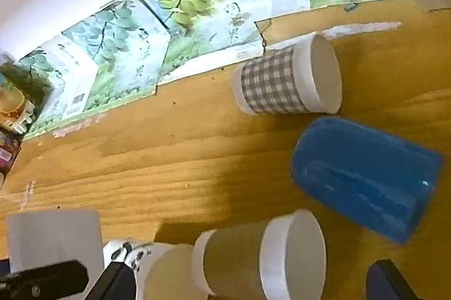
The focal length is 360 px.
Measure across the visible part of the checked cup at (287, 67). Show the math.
Physical size ≈ 6.5 cm
Edge pixels: (287, 40), (287, 114)
Apparent size = 114 - 40 = 74 px
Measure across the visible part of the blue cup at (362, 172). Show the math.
Physical size ≈ 6.4 cm
Edge pixels: (343, 215), (382, 131)
Apparent size = √((382 - 343)² + (215 - 131)²) = 93 px
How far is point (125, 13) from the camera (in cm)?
44.7
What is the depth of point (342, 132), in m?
0.245
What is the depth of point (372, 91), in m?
0.312
